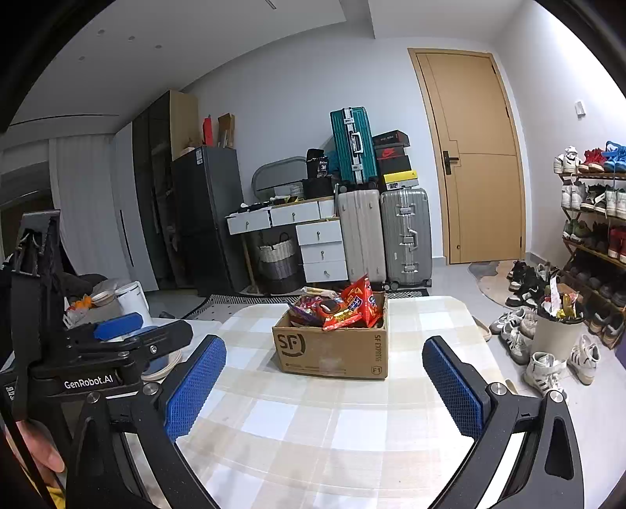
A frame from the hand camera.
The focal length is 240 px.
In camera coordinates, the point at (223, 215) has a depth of 2.387 m.
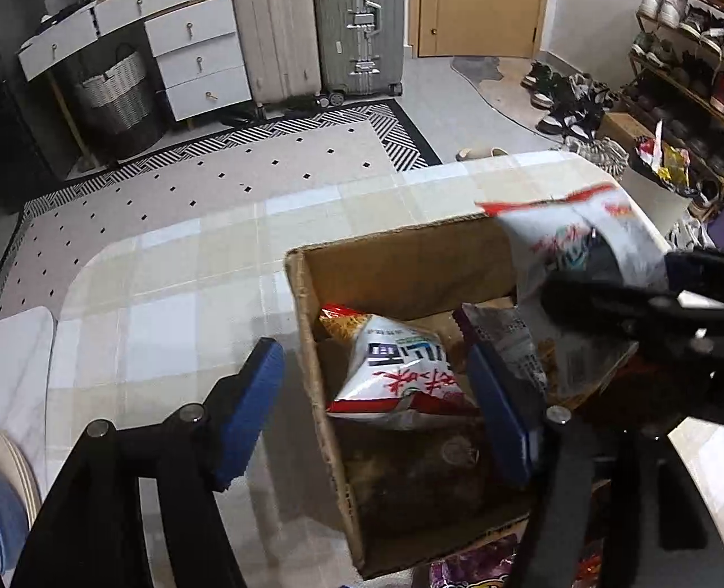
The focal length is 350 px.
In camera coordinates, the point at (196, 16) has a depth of 1.053 m.
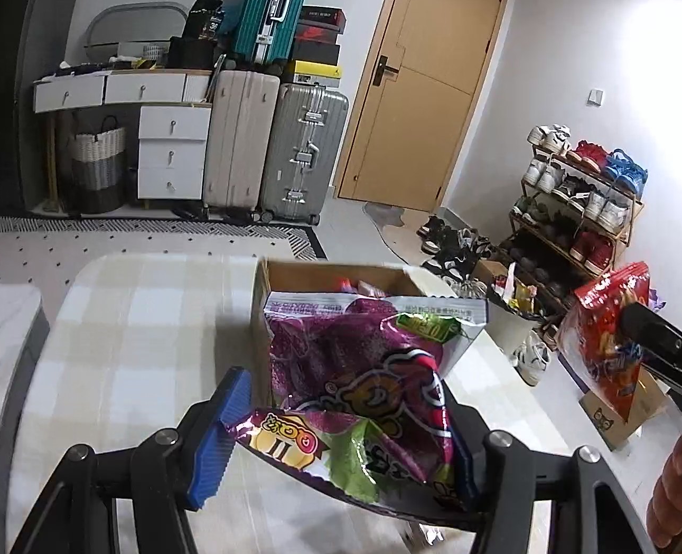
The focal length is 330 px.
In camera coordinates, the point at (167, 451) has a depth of 0.063 m.
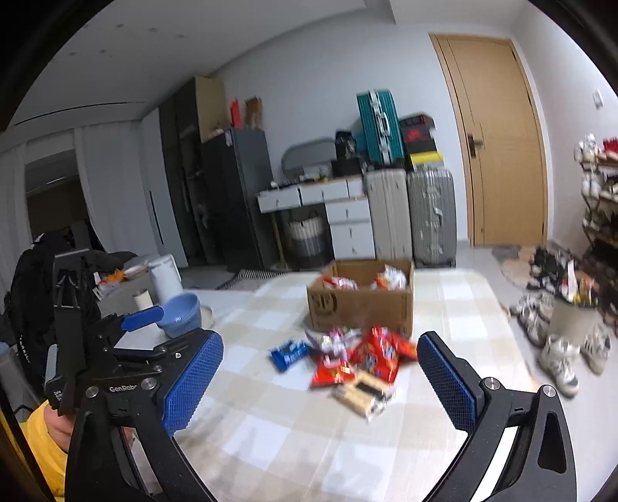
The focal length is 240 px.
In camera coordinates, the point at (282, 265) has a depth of 2.735 m.
